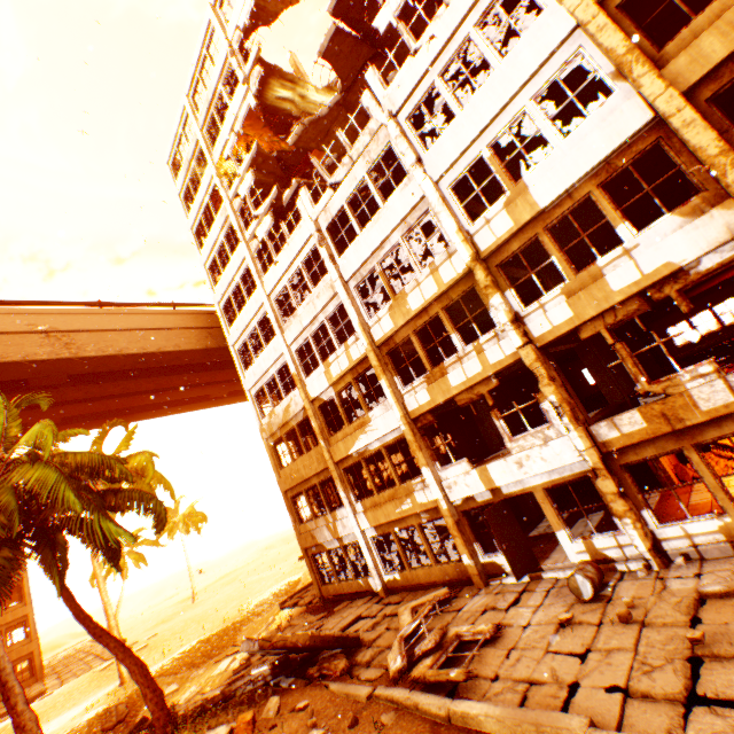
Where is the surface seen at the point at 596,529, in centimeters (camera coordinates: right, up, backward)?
(700, -494, -1118)

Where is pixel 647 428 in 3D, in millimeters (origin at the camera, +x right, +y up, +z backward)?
(6351, -1390, -8312)

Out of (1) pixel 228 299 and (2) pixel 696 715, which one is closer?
(2) pixel 696 715

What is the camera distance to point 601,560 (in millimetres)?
9367

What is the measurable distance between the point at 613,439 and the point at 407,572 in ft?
30.2

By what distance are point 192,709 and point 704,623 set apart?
514 inches

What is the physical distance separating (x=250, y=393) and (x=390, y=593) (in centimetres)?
1250

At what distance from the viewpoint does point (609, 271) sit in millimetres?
8609

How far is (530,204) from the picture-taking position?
955 cm

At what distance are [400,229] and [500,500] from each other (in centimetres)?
935

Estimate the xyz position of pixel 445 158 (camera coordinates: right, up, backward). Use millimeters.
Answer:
(2371, 6283, -11078)

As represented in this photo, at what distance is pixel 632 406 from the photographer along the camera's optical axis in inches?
503

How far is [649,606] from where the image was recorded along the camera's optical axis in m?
7.08

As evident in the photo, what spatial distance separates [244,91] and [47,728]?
33.7m

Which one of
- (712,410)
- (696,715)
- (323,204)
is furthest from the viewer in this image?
(323,204)

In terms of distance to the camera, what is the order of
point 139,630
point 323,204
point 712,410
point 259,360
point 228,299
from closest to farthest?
1. point 712,410
2. point 323,204
3. point 259,360
4. point 228,299
5. point 139,630

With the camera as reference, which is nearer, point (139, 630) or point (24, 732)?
point (24, 732)

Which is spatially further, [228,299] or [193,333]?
[193,333]

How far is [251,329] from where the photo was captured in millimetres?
20406

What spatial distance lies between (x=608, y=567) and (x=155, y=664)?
2526cm

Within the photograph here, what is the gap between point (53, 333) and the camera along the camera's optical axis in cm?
1922

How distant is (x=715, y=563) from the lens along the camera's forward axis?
300 inches

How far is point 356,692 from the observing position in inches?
339
